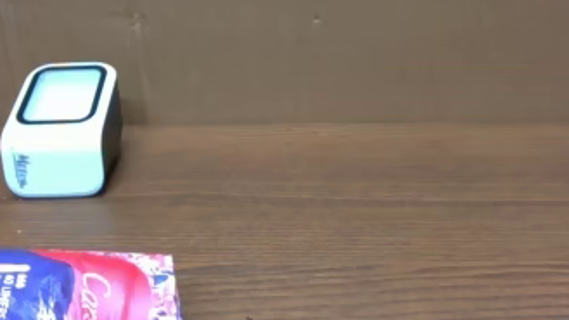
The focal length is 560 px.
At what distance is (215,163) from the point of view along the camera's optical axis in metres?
0.559

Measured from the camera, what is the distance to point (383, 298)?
1.248 ft

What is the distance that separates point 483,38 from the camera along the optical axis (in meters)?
0.601

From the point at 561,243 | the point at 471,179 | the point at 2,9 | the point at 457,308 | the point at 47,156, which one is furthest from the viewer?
the point at 2,9

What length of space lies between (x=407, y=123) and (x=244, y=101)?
0.611 feet

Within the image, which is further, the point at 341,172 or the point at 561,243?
the point at 341,172

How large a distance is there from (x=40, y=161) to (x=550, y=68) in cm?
52.8

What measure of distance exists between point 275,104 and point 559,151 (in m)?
0.300

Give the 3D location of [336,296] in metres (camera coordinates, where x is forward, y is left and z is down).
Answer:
(0.383, -0.035, 0.092)

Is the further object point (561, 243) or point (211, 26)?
point (211, 26)

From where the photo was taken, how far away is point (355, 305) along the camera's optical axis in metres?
0.374

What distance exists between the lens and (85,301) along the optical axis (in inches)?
10.91

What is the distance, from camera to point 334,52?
2.005 feet

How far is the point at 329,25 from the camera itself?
1.960 ft

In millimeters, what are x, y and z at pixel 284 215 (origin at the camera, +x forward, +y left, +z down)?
(472, 0, 46)

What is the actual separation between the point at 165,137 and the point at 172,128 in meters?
0.022

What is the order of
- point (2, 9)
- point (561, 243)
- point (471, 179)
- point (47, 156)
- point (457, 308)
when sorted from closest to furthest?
point (457, 308) < point (561, 243) < point (47, 156) < point (471, 179) < point (2, 9)

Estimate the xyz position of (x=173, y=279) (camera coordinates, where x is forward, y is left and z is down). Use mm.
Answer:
(309, 61, 66)

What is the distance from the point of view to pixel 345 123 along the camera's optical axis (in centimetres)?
64.3

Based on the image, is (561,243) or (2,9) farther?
(2,9)

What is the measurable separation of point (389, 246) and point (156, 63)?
0.340 metres

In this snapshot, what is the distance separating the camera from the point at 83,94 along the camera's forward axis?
0.521 meters

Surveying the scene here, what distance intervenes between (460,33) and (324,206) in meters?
0.258
